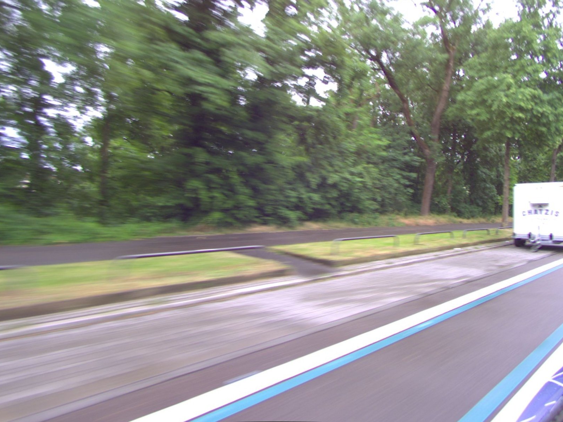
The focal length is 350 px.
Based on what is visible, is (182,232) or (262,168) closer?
(182,232)

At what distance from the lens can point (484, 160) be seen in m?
31.4

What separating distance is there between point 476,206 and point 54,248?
30.5m

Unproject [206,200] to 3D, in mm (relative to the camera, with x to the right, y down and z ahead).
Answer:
(-2854, -383, 13272)

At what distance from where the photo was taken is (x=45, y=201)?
20.1 meters

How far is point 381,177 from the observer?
18.4 meters

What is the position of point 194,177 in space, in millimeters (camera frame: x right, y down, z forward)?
(-3186, -1171, 12768)

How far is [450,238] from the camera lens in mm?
13536

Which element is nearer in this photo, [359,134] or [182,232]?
[182,232]

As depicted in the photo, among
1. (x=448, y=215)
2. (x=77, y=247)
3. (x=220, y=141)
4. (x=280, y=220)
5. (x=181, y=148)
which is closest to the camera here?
(x=77, y=247)

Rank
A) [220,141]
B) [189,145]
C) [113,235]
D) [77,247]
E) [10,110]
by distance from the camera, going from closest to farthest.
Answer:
[77,247] < [113,235] < [189,145] < [220,141] < [10,110]

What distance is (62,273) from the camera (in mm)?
5947

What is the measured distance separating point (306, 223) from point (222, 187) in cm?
491

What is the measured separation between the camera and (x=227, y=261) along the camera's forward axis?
7.33 m

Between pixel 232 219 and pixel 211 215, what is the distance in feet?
2.88

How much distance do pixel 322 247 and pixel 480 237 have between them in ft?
28.4

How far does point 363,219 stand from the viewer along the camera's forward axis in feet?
61.9

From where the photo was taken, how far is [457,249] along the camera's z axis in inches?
479

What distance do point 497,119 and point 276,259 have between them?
65.0 feet

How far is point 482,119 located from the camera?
1998 centimetres

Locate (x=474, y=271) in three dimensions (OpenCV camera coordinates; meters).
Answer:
(4.70, 1.41, 8.58)

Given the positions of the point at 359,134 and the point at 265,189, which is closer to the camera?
the point at 265,189

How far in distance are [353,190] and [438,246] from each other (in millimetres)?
7172
